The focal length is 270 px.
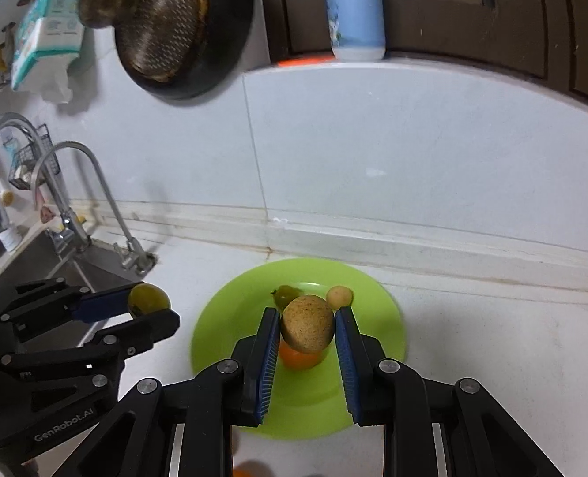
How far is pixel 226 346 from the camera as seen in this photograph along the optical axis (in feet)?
0.863

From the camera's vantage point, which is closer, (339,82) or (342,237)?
(339,82)

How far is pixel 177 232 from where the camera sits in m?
0.454

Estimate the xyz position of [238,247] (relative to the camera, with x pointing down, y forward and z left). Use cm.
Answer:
(1.4, 41.3, 8.5)

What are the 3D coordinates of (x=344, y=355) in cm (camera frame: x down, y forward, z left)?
(4.2, 9.0, -1.8)

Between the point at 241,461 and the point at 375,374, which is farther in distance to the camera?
the point at 241,461

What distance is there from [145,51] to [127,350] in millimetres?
317

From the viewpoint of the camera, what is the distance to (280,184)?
340mm

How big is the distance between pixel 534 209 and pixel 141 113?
0.555m

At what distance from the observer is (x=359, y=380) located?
0.071 meters

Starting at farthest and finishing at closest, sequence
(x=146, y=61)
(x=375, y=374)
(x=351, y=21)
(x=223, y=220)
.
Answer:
(x=223, y=220)
(x=146, y=61)
(x=351, y=21)
(x=375, y=374)

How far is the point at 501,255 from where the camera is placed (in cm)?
26.4

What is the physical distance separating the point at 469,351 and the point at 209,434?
0.275 meters

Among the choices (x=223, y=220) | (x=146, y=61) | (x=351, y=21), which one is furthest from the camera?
(x=223, y=220)

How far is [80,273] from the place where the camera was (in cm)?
44.3

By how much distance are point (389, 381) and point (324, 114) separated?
10.30 inches

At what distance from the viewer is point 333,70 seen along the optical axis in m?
0.232

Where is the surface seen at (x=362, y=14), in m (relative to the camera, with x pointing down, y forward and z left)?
(-0.218, 0.190, -0.062)

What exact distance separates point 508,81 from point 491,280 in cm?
24.6

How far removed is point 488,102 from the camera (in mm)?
189

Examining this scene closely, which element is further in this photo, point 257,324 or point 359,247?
point 359,247

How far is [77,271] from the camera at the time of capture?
0.453 m
